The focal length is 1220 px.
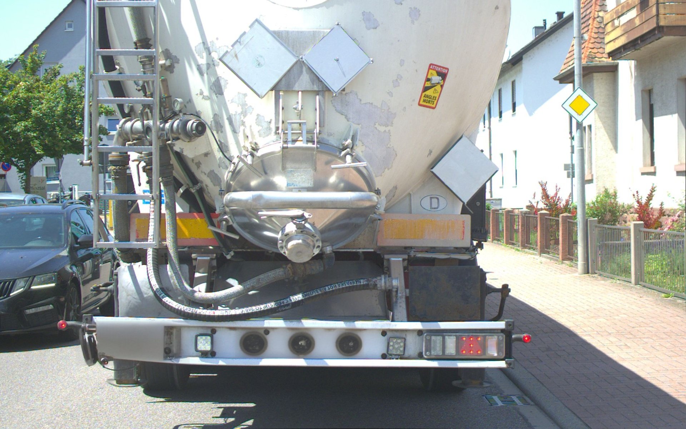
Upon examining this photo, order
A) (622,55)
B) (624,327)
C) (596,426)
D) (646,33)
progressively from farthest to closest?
(622,55) → (646,33) → (624,327) → (596,426)

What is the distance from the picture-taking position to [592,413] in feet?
27.8

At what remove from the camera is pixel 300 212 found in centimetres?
627

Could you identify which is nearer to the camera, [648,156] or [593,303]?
[593,303]

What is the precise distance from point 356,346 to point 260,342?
0.53 meters

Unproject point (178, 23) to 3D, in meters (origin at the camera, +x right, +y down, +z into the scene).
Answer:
(-0.89, -1.02, 6.72)

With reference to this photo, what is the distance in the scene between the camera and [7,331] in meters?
12.3

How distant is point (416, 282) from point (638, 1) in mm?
19759

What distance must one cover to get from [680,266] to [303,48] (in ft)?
32.1

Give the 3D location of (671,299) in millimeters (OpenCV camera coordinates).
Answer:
(4028, 1076, 14913)

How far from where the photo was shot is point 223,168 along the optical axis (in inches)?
268

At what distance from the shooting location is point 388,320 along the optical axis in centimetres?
697

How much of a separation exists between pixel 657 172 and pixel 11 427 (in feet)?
69.7

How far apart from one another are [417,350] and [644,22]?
20.0 m

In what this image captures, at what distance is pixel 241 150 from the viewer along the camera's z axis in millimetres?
6678

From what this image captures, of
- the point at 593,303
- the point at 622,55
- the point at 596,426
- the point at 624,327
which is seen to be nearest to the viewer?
the point at 596,426

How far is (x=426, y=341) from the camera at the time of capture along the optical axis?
21.6 ft

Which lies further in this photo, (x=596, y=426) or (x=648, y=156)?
(x=648, y=156)

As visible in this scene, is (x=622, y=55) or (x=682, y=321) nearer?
(x=682, y=321)

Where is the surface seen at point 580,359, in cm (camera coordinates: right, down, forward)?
(211, 131, 1080)

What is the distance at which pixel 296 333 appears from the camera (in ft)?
21.4

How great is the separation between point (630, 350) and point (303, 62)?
5734mm

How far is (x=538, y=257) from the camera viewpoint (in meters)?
23.7
